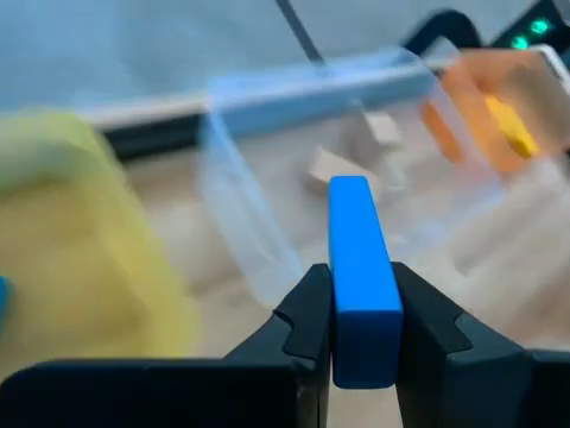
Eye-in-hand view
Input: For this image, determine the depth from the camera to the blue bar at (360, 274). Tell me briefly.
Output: Estimated at 89 millimeters.
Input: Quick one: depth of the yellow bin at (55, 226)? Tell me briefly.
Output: It's roughly 224 millimeters from the lens.
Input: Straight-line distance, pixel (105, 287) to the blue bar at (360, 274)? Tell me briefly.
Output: approx 179 millimeters
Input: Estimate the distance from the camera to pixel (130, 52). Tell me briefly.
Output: Around 1287 millimeters.
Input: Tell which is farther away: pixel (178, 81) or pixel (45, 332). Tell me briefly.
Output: Pixel (178, 81).
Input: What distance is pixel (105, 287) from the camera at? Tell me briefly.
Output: Maybe 222 millimeters.
